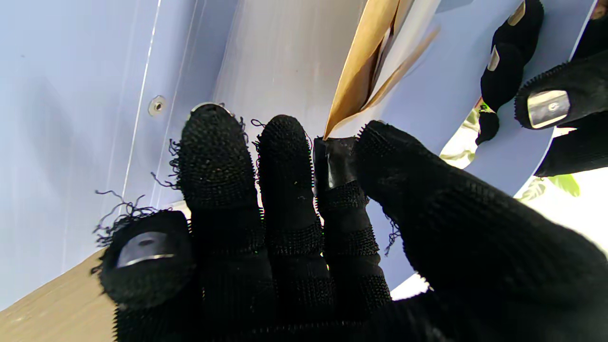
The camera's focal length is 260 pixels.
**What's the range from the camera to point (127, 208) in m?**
0.17 m.

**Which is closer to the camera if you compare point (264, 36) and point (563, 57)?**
Point (563, 57).

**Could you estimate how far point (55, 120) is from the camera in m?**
0.12 m.

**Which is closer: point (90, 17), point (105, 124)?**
Point (90, 17).

